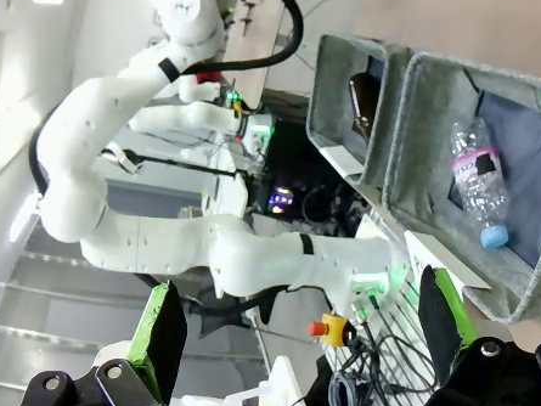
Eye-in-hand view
Is the spot at [11, 5] farther from the camera than the spot at [46, 293]? (Y/N)
N
depth from camera for the spot at [13, 219]
3.863 metres
Need the farther of the spot at [93, 252] and the spot at [343, 113] from the camera.
The spot at [343, 113]
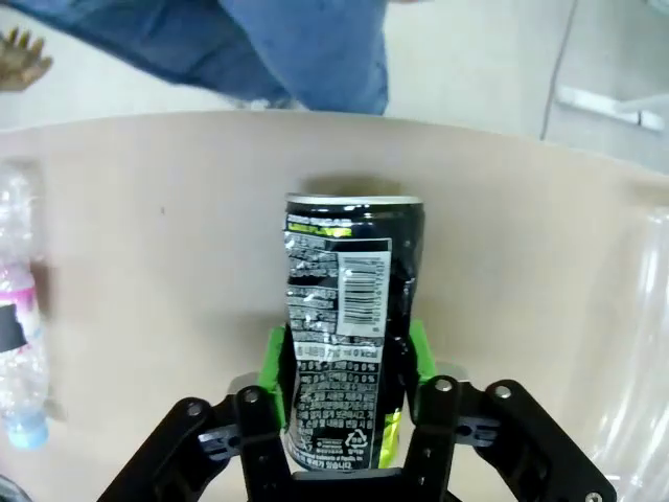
Is the spot at [615, 222] farther from the camera than the spot at [139, 364]? (Y/N)
N
depth from camera for the spot at [335, 458]
0.131 metres
Need the farther of the spot at [49, 483] and the spot at [25, 415] from the camera.
The spot at [49, 483]
